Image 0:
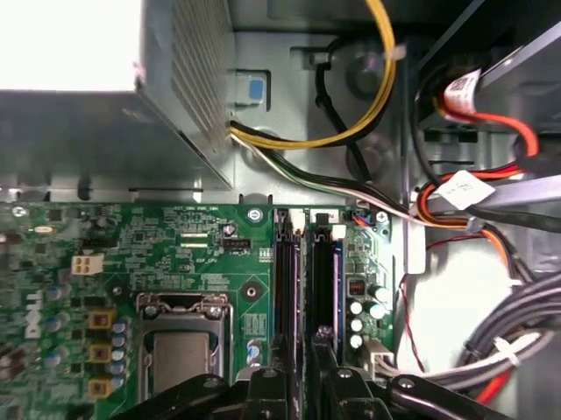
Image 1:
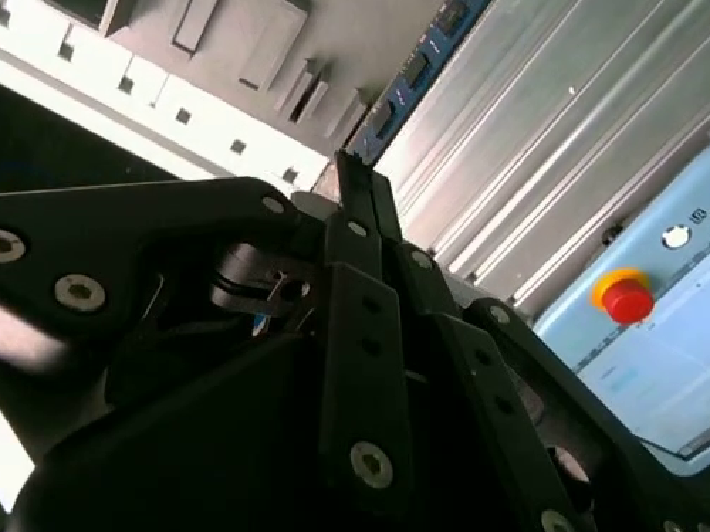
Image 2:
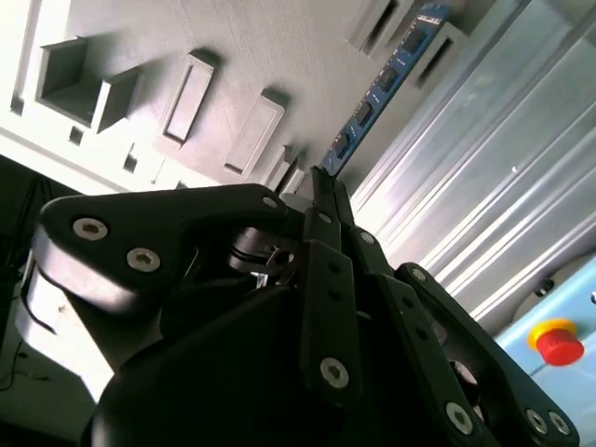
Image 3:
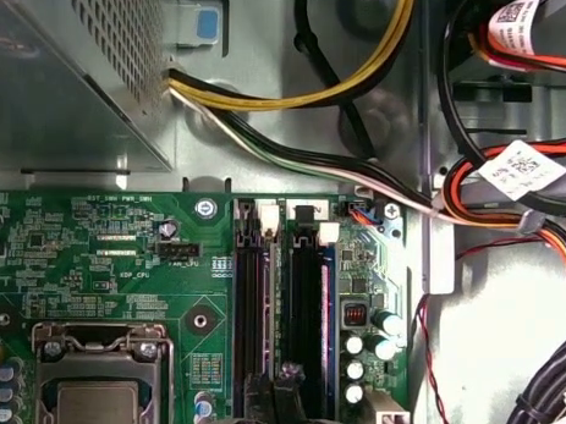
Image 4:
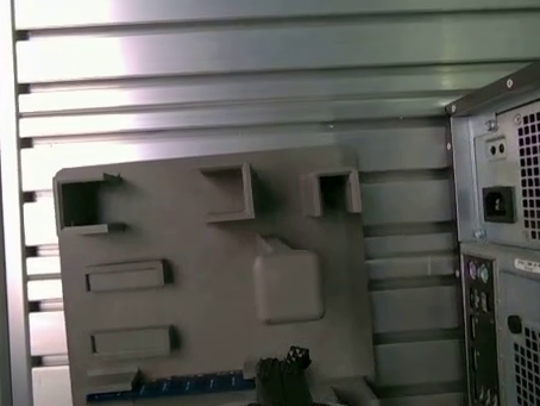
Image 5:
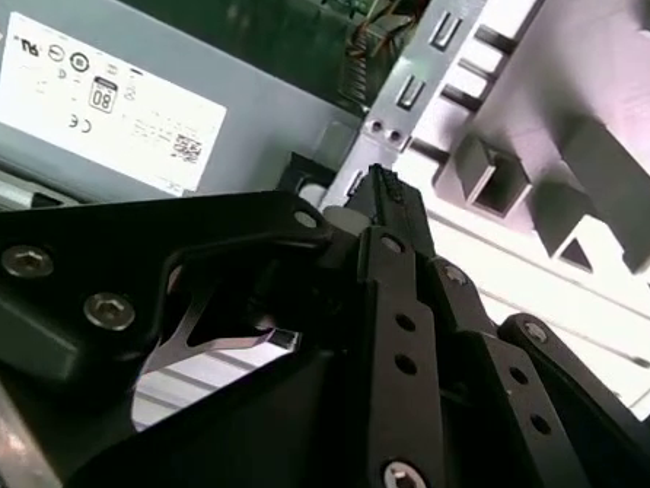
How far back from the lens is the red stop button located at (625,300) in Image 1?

Looking through the camera, the red stop button located at (625,300) in Image 1 is about 0.373 m away.

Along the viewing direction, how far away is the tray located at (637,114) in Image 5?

Relative to the camera, the tray located at (637,114) in Image 5 sits at a depth of 0.347 m.

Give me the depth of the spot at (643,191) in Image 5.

The spot at (643,191) in Image 5 lies at roughly 0.272 m from the camera.

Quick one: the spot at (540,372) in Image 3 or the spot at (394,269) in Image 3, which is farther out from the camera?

Comparing the spot at (394,269) in Image 3 with the spot at (540,372) in Image 3, the object at greater depth is the spot at (394,269) in Image 3.

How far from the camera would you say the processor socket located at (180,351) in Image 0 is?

In camera coordinates, the processor socket located at (180,351) in Image 0 has a depth of 0.188 m.

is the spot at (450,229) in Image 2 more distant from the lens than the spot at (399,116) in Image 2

Yes.

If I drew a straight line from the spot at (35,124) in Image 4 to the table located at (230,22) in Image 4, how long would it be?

From the spot at (35,124) in Image 4 to the table located at (230,22) in Image 4 it is 0.162 m.

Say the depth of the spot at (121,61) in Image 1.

Seen from the camera, the spot at (121,61) in Image 1 lies at a depth of 0.330 m.

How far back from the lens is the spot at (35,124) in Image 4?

The spot at (35,124) in Image 4 lies at roughly 0.336 m from the camera.

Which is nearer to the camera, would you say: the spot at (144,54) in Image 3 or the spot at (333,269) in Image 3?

Of the spot at (144,54) in Image 3 and the spot at (333,269) in Image 3, nearest the camera position is the spot at (144,54) in Image 3.

